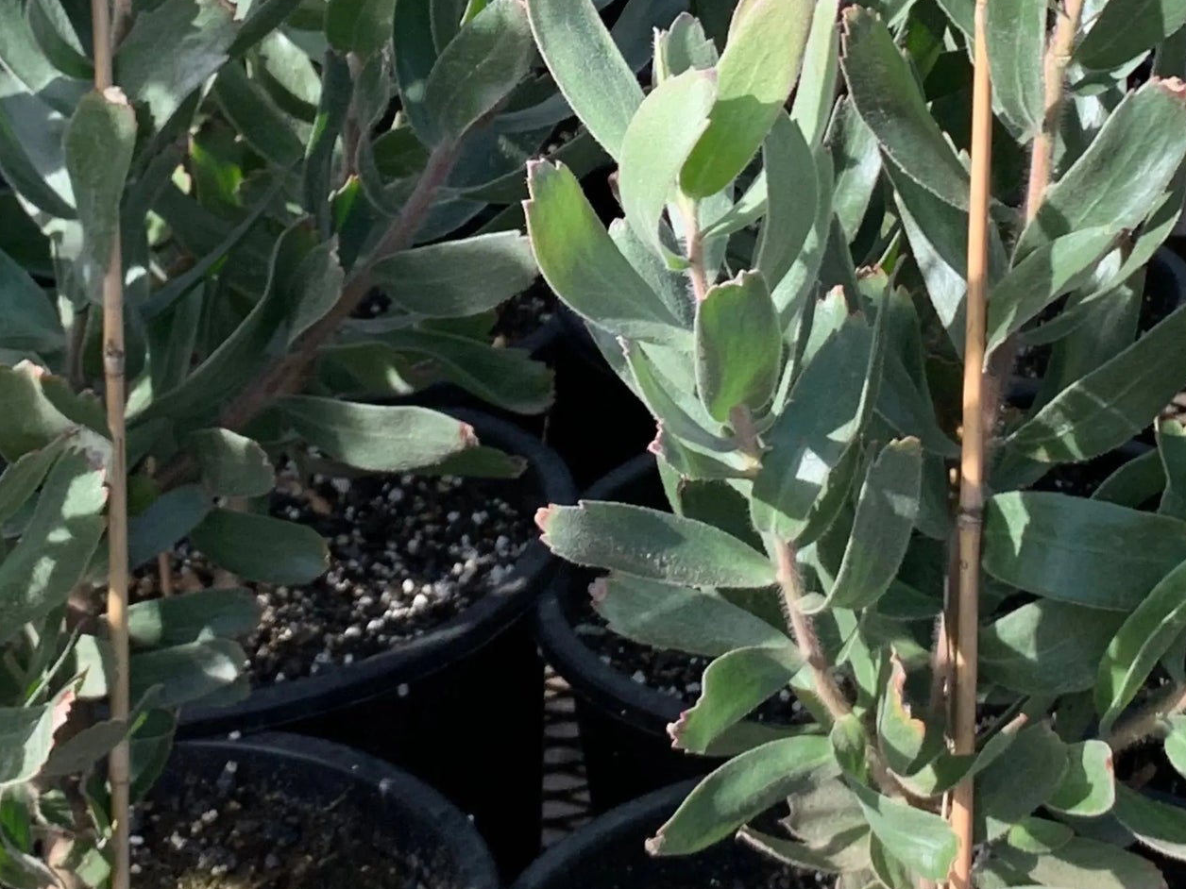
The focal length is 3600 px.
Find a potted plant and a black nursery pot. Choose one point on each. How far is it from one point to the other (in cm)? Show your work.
Potted plant: pixel (954, 390), depth ≈ 99.9 cm
Black nursery pot: pixel (446, 686), depth ≈ 116.8 cm
Offset across the image ≈ 18.6 cm
Depth offset = 116.8 - 99.9 = 16.9 cm
Straight-line distance = √(offset across the image² + depth offset²) = √(18.6² + 16.9²) = 25.1 cm
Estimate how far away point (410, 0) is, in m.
1.027
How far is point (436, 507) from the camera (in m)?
1.253
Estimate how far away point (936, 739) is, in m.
0.946
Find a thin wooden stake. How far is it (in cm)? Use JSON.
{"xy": [971, 549], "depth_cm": 92.7}
